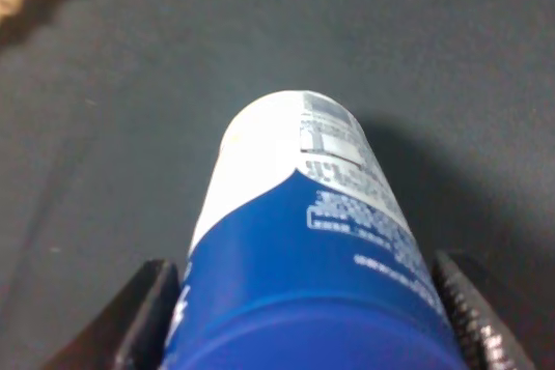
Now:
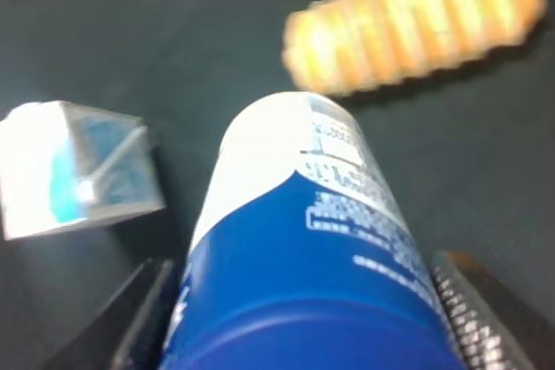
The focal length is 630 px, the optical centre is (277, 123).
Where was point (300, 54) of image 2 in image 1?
out of view
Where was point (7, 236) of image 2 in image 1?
out of view
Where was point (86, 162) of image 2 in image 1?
out of view
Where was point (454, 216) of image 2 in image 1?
[64, 225]
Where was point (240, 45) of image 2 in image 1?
out of view
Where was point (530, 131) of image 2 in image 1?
[122, 89]
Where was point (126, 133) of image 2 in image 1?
out of view
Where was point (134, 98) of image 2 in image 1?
out of view
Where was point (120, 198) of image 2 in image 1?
out of view
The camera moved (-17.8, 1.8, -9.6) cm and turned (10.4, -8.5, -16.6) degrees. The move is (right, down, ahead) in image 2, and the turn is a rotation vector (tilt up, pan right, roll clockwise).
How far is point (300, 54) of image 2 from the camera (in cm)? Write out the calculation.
In image 1: out of view, so can't triangulate
Depth: about 37.7 cm
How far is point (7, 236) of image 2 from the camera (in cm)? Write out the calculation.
In image 1: out of view, so can't triangulate
Depth: about 44.0 cm
